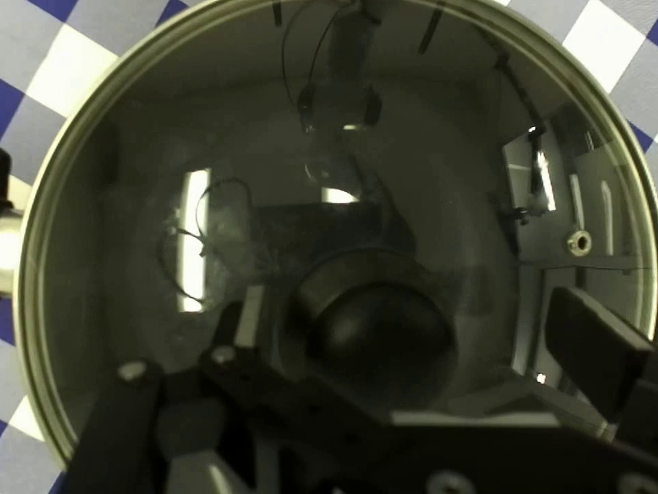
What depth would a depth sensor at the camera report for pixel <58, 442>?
approximately 18.6 cm
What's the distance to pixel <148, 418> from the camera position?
approximately 9.3 cm
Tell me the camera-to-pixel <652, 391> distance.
approximately 9.9 cm
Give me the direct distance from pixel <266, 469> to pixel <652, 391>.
approximately 7.6 cm
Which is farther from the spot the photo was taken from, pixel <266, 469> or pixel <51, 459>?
pixel <51, 459>
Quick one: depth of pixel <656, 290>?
approximately 20.1 cm
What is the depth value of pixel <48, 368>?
approximately 18.7 cm
